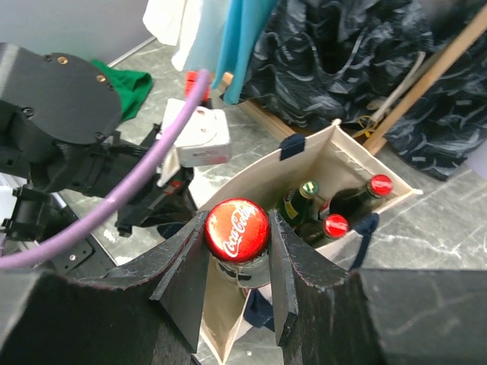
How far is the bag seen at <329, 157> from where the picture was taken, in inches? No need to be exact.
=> 19 in
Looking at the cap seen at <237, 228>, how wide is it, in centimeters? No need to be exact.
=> 3 cm
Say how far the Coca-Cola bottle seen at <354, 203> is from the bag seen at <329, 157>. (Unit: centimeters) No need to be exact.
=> 10 cm
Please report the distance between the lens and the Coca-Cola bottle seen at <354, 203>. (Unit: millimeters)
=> 408 mm
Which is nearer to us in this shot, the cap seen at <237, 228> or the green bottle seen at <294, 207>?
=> the cap
